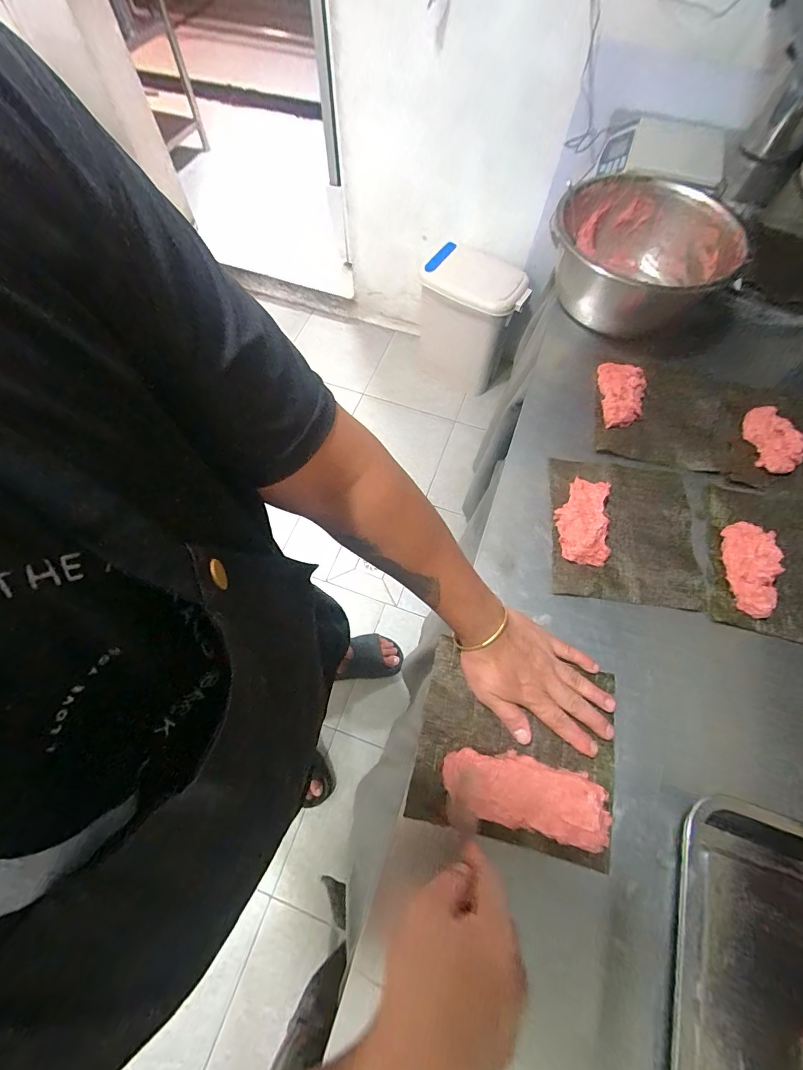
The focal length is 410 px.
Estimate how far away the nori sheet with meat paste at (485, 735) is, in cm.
43.5
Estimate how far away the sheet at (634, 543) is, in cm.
54.2
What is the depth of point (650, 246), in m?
0.64
